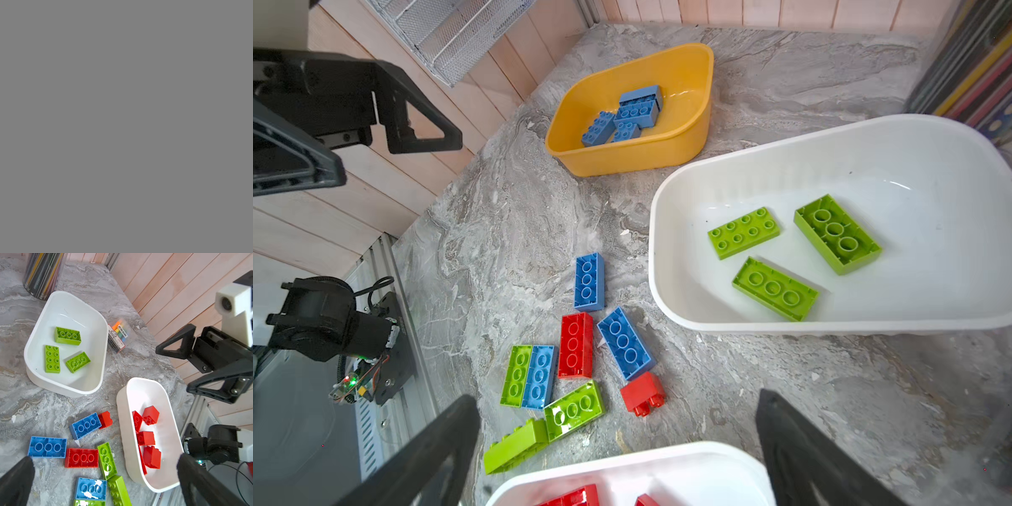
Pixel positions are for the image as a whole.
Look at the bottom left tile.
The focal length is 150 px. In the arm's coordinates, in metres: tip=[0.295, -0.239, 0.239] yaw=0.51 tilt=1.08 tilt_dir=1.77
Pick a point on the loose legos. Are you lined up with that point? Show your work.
Loose legos: at (47, 447)
Where the gripper would land if it went straight down: (40, 469)
Gap right in the picture ≈ 0.002 m
Gap up in the picture ≈ 0.033 m
Picture right, in the arm's axes = (cos(yaw), sin(yaw)) = (cos(0.51), sin(0.51)) = (0.873, 0.488)
Picture up, in the arm's axes = (-sin(yaw), cos(yaw)) = (-0.488, 0.873)
Move = gap right × picture right + gap up × picture up = 0.002 × (0.873, 0.488) + 0.033 × (-0.488, 0.873) = (-0.014, 0.030) m
Goal = tip + move = (0.295, -0.239) + (-0.014, 0.030) = (0.281, -0.209) m
Length of the move = √((-0.014)² + 0.030²) = 0.033 m
Lined up (within 0.02 m)? 0.033 ≥ 0.02, so no
